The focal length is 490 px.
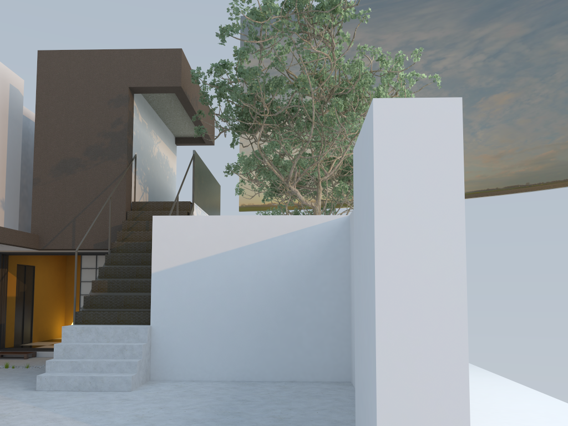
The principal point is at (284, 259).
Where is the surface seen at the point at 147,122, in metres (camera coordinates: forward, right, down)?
(10.30, -2.86, -2.87)

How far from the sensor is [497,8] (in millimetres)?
18213

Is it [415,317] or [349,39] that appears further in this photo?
[349,39]

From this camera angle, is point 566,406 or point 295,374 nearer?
point 295,374

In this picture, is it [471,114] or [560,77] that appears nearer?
[560,77]

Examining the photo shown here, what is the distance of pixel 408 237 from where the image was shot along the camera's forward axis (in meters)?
2.63

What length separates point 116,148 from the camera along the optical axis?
29.7 ft

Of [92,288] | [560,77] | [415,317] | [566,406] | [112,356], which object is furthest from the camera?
[560,77]

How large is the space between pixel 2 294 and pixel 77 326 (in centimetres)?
422

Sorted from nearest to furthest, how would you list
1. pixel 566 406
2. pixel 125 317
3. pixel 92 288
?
pixel 125 317 < pixel 92 288 < pixel 566 406

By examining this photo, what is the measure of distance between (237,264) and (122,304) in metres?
1.86

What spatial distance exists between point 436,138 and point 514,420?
631cm

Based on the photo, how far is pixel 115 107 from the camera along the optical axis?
29.9ft

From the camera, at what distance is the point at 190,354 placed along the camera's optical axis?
6.63 m

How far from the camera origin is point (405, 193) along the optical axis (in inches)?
104

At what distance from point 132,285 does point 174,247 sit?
1.18 m

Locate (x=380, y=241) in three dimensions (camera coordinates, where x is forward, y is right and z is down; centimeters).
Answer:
(264, 52, -10)

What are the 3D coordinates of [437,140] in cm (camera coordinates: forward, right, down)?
(266, 84, -65)

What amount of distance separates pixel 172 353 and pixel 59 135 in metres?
5.11

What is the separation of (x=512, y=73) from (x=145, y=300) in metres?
16.5

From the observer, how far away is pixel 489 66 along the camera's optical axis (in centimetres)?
1825

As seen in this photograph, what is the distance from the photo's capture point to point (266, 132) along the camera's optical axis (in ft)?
28.5

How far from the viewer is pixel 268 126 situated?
336 inches
